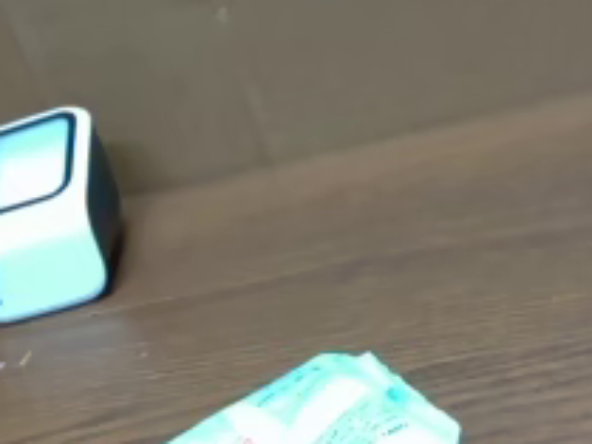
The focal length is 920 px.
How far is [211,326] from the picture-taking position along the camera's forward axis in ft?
1.60

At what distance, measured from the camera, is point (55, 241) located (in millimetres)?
528

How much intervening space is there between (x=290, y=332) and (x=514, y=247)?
0.392 feet

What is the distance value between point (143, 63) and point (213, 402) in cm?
28.8

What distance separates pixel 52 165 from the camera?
1.847ft

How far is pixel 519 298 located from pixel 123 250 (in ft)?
0.91

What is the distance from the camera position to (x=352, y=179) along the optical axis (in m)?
0.59

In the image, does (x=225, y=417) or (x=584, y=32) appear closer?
(x=225, y=417)

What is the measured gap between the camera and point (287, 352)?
17.55 inches

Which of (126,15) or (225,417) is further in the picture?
(126,15)

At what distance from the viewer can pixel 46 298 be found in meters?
0.54

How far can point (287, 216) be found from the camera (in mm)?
572

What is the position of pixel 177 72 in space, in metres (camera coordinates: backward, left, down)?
(-0.628, 0.083, -0.103)

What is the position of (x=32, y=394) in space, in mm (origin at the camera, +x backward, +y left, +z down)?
(-481, 141, 92)

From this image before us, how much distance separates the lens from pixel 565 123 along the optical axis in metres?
0.57

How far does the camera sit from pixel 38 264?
534mm

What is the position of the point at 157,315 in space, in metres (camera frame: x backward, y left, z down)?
(-0.514, 0.079, 0.053)

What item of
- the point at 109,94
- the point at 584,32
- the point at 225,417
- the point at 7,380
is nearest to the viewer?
the point at 225,417

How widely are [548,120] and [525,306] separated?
0.639 ft

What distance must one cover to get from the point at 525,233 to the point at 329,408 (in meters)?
0.27

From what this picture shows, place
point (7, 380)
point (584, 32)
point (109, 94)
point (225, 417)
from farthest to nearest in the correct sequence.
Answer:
1. point (109, 94)
2. point (584, 32)
3. point (7, 380)
4. point (225, 417)

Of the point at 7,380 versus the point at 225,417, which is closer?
the point at 225,417

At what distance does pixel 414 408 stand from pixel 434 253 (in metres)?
0.25
